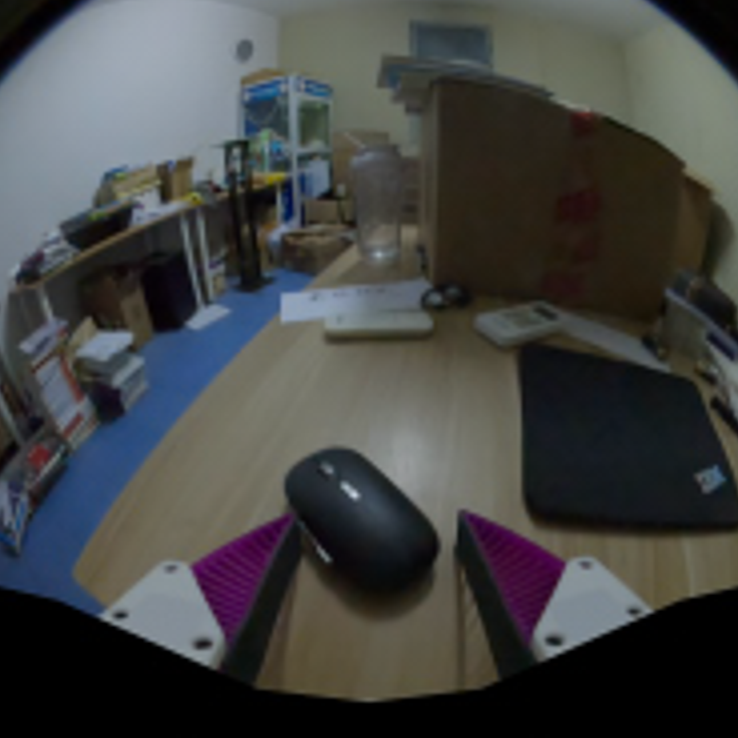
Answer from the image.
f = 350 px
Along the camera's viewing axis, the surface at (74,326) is 1.53 m out.
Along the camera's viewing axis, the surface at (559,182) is 0.36 m out.
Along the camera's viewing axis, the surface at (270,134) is 2.67 m out.
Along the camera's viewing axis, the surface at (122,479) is 1.03 m out.
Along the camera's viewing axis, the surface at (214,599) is 0.08 m out.
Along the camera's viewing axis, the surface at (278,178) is 2.64 m out.
